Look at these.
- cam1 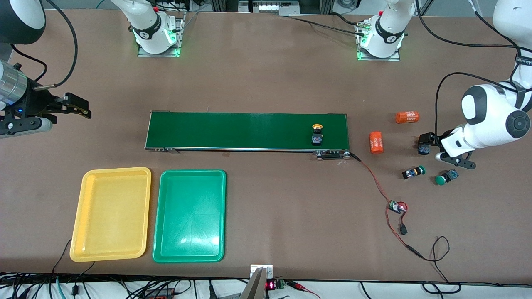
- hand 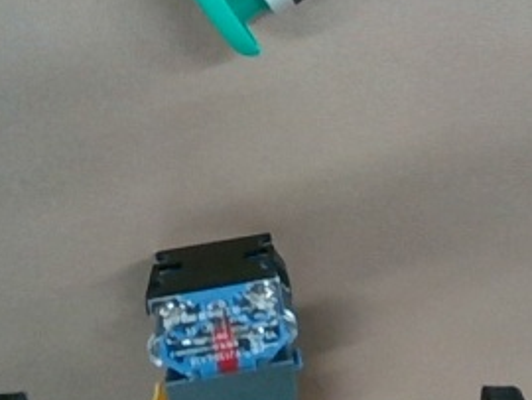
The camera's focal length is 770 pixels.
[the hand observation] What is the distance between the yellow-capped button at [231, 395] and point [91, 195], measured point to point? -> 6 centimetres
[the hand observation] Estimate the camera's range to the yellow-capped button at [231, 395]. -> 20 centimetres
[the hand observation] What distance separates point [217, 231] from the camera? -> 21 centimetres
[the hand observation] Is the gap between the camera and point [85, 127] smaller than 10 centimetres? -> no
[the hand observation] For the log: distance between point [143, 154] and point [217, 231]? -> 3 centimetres
